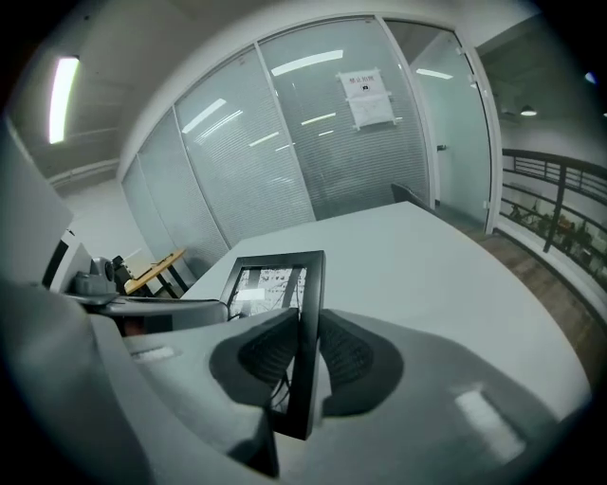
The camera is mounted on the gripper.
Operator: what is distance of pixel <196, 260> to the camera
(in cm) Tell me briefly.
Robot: Close to 182.7 cm.
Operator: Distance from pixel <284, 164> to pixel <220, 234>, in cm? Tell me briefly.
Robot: Estimated: 108.9 cm.
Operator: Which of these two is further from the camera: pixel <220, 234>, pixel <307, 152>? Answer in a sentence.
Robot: Pixel <220, 234> is further.
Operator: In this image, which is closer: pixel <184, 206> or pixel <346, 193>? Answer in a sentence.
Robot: Pixel <346, 193> sits closer.
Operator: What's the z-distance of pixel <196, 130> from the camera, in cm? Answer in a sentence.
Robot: It's roughly 101.0 cm from the lens.
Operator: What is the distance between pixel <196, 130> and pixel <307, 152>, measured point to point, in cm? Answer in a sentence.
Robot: I get 116.8 cm.
